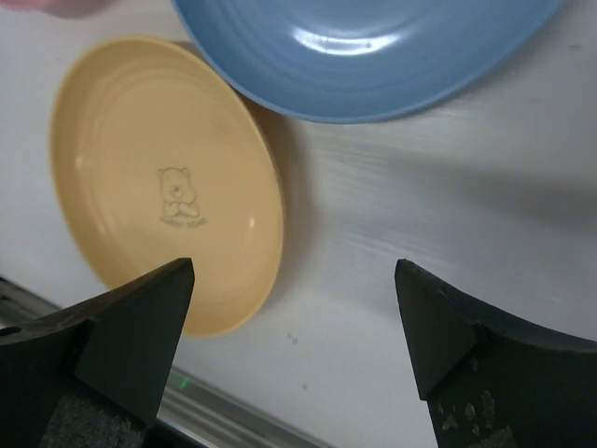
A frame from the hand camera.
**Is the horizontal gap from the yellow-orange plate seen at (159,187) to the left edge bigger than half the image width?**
no

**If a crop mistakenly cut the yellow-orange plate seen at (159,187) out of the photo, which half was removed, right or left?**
left

